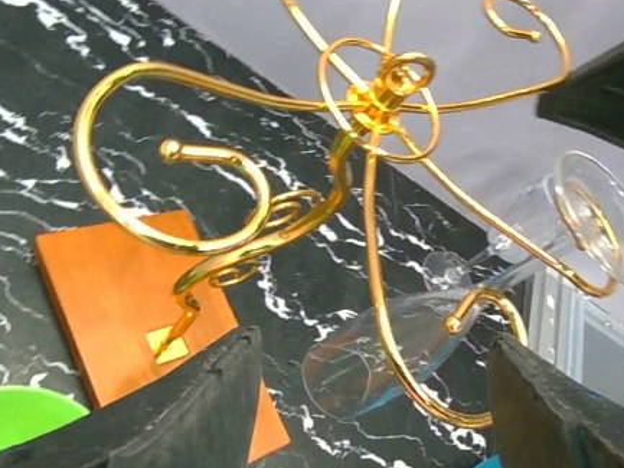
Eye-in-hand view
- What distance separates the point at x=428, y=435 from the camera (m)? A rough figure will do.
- 0.57 meters
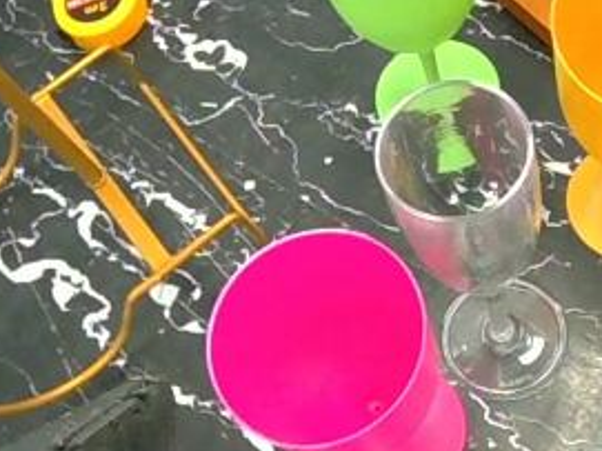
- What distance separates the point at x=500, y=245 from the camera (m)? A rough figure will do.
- 0.34 meters
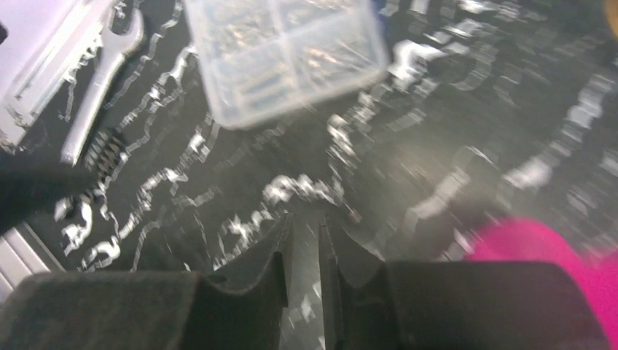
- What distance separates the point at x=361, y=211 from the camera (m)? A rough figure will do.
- 0.26 meters
